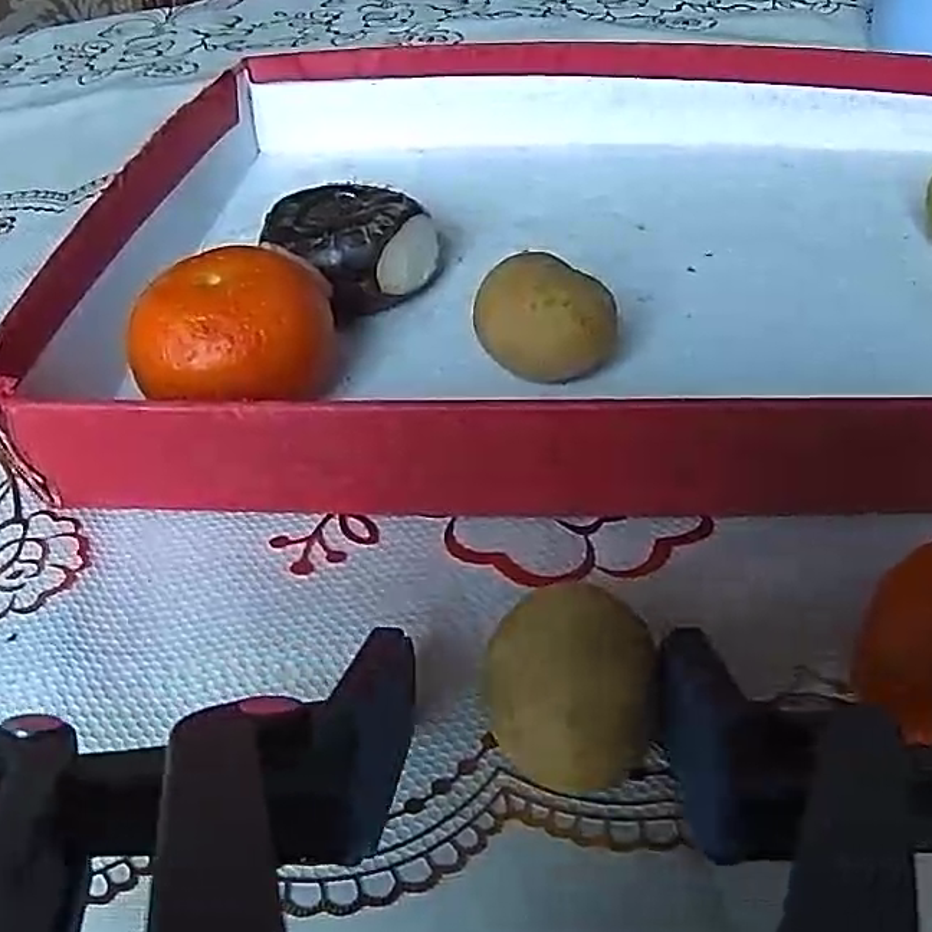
Suppose wrapping paper unrolled sideways across the frame reached the tangerine located at (230, 325) first and the longan second. Which edge, right or left, did it start at?
A: right
B: left

B

If crop_x is updated from the tangerine located at (230, 325)'s center x to the longan's center x, does the crop move toward the left or right?
A: right
B: left

A

Suppose a camera move to centre the red tray located at (691, 448) is too large. Which side of centre will the red tray located at (691, 448) end up on, left or right?
A: right
B: left

B

